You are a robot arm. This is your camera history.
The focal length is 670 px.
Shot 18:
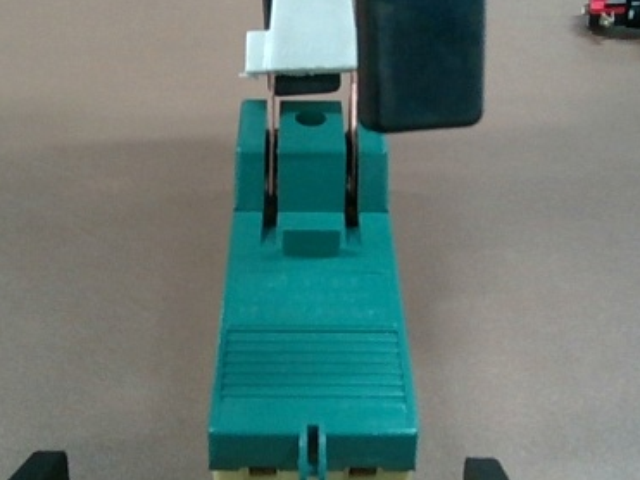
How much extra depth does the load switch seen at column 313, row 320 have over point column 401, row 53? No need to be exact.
4cm

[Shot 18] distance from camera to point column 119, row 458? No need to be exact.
16cm

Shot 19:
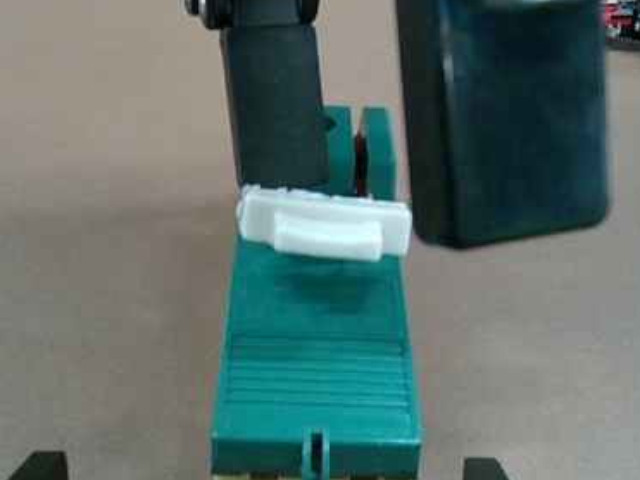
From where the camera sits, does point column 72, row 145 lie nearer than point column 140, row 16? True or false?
True

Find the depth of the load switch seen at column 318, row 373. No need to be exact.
15cm

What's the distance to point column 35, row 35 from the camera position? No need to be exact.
33cm

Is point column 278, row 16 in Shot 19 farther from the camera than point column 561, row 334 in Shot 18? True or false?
False

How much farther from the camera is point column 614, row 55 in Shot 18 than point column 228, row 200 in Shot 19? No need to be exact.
9cm

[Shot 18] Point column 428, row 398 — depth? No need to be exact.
18cm

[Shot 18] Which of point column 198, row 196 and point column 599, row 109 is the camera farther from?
Point column 599, row 109

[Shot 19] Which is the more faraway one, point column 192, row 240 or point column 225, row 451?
Point column 192, row 240

